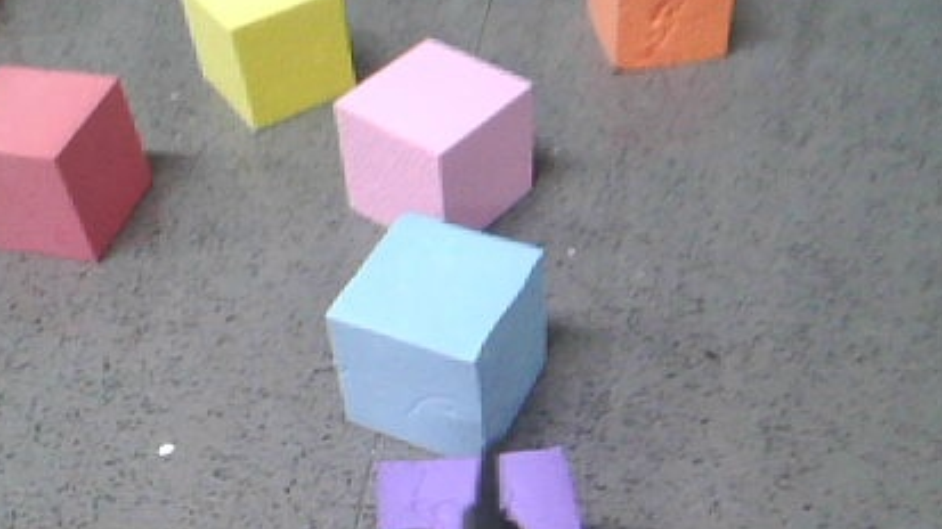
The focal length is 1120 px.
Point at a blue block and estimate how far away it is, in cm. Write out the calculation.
Position in the image: (436, 327)
Opposite edges: (407, 442), (465, 228)
Size in the image = sqrt((465 - 407)^2 + (442 - 228)^2) = 222 px
True size: about 8.2 cm
Depth = focal length * true size / size in the image = 1120 * 8.2 / 222 = 41.4 cm
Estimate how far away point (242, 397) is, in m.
0.44
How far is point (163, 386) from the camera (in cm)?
45.1
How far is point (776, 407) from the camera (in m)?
0.42
